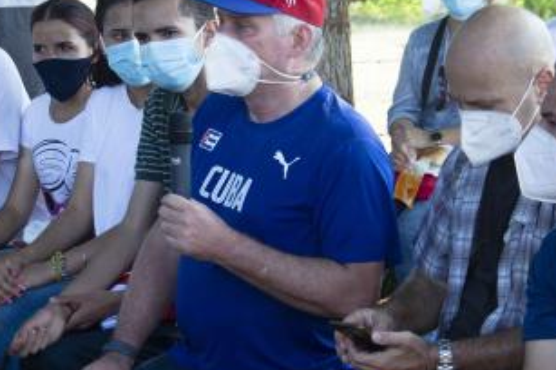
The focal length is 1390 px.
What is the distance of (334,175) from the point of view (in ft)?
11.7

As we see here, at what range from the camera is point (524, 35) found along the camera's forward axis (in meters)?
3.52

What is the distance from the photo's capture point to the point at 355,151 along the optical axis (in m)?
3.58

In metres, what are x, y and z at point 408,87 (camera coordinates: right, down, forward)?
(0.55, -0.40, 5.82)

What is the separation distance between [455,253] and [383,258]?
7.7 inches

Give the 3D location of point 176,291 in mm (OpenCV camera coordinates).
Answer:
(-297, 310, 4078)

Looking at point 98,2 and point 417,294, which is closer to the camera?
point 417,294

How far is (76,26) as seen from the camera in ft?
16.2

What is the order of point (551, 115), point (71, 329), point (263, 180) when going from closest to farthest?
1. point (551, 115)
2. point (263, 180)
3. point (71, 329)

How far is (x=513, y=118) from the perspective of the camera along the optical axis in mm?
3510

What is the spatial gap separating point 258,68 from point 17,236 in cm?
174

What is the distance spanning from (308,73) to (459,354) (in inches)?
35.7

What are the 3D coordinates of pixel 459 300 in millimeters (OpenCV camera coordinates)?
(472, 300, 3621)

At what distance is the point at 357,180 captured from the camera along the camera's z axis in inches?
140

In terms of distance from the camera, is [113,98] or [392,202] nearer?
[392,202]

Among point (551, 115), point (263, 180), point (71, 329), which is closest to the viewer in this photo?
point (551, 115)

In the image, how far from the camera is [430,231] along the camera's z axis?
12.2ft

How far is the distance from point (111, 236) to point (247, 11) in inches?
43.2

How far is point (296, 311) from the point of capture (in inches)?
145

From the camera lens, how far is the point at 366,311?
3495mm

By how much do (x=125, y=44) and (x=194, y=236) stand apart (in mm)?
1242

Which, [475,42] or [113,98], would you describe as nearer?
[475,42]

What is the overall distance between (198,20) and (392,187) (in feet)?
3.35
